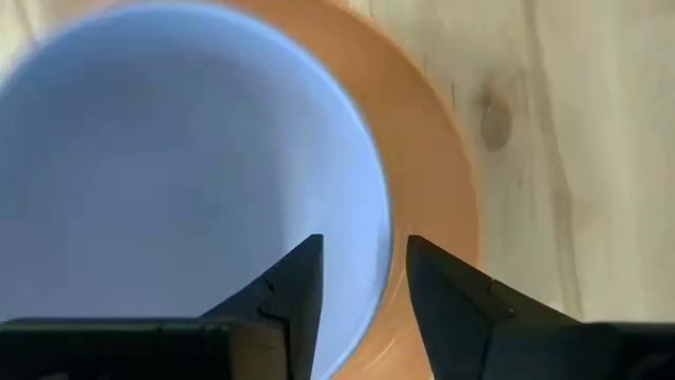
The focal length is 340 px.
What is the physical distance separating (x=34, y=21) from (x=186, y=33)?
5.43 inches

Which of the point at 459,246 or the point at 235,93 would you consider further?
the point at 459,246

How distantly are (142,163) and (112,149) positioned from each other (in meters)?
0.013

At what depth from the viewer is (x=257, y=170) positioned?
0.166 meters

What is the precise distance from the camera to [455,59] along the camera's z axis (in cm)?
18.2

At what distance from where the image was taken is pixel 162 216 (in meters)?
0.165

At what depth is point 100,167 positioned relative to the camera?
14.8 cm

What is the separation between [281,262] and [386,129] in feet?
0.396

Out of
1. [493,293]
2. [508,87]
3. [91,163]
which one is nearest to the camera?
[493,293]

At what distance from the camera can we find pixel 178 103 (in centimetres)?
14.8

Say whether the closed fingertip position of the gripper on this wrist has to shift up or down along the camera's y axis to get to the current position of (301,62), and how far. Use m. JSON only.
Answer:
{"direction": "up", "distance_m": 0.063}

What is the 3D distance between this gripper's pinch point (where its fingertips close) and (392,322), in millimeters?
107

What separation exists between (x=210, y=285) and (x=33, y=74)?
0.111m

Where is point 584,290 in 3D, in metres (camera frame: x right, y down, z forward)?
(0.141, 0.056, 0.194)

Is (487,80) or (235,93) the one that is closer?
(235,93)

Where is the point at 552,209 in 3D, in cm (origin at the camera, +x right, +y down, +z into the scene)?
(11.9, 0.9, 19.0)

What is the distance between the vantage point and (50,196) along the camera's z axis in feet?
0.450

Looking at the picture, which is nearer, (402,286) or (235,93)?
(235,93)

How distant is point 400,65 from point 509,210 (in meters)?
0.100

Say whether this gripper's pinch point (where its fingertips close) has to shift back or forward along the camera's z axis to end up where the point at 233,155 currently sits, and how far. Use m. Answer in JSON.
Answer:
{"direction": "forward", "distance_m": 0.055}

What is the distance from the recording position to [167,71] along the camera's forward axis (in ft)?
0.445

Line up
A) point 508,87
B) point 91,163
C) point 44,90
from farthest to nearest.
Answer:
1. point 508,87
2. point 91,163
3. point 44,90

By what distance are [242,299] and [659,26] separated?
0.241 m

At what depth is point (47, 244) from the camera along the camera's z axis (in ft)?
0.452

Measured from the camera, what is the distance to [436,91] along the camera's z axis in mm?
183

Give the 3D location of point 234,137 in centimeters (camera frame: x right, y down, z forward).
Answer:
(-5.0, -2.6, 16.0)

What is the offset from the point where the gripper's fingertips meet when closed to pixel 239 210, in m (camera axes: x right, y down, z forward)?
(-0.060, -0.010, 0.062)
